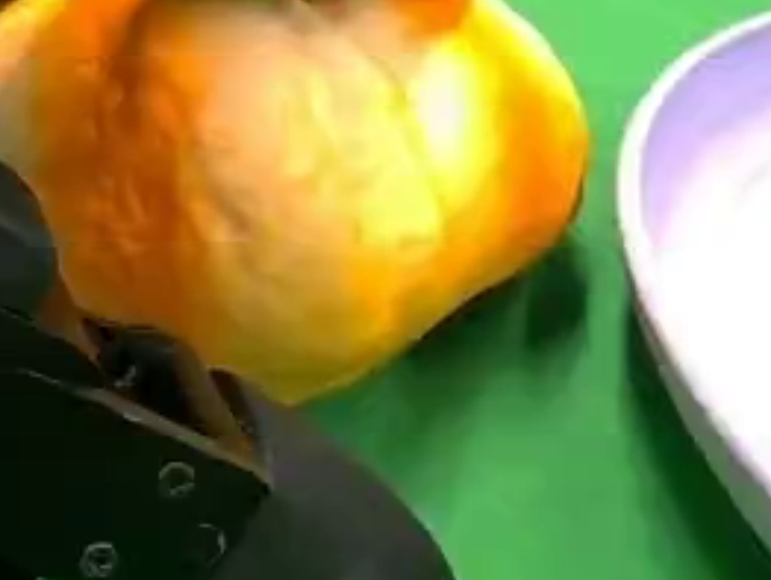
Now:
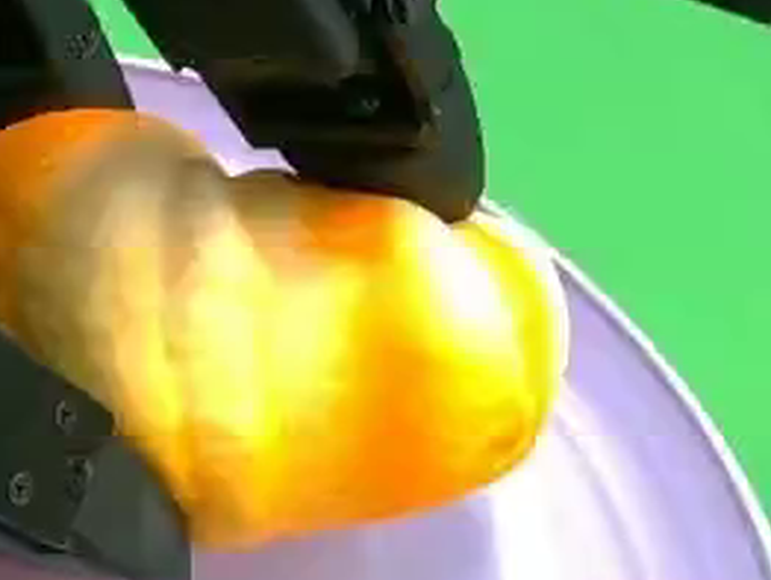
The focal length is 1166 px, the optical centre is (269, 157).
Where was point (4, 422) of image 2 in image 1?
on the gripper
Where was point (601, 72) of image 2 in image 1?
out of view
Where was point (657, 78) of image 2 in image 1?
out of view
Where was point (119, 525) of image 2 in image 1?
on the gripper
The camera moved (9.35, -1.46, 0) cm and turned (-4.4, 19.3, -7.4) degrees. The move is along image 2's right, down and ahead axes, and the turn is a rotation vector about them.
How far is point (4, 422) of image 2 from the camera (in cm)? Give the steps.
In image 1: it moves with the camera, so can't triangulate
Depth by eye ≈ 10.4 cm
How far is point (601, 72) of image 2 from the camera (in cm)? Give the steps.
In image 1: out of view, so can't triangulate
Depth by eye ≈ 40.0 cm
